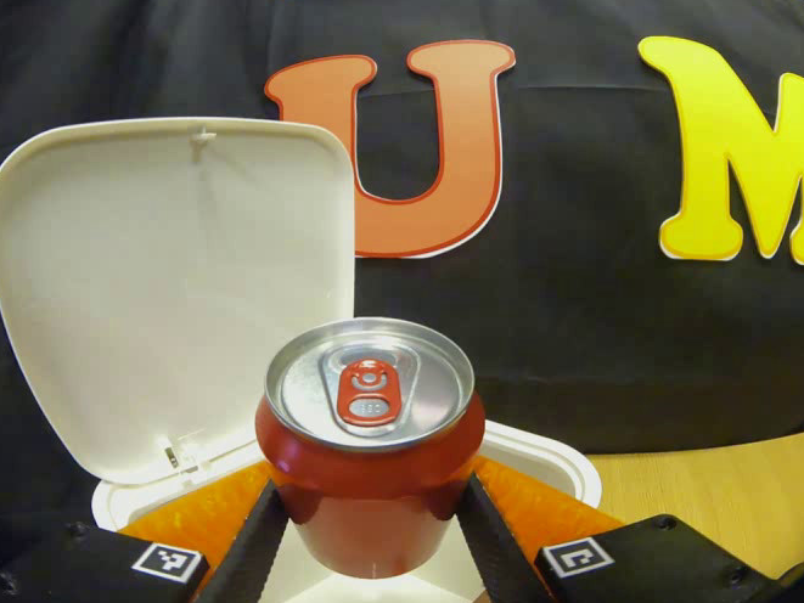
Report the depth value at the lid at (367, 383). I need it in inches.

Around 3.9 inches.

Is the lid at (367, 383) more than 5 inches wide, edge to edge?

No.

